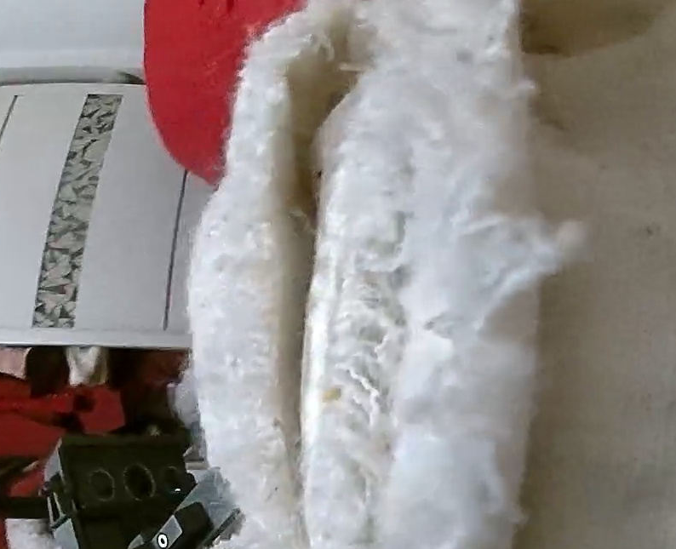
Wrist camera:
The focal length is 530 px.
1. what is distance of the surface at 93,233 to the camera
About 1.633 meters from the camera.
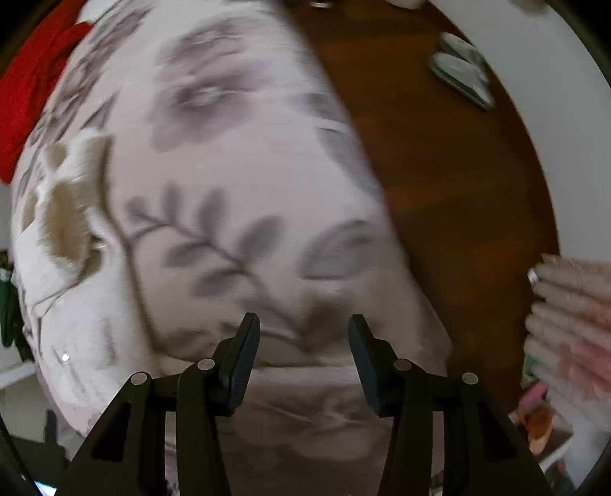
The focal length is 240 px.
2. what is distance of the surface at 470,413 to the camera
About 0.048 meters from the camera.
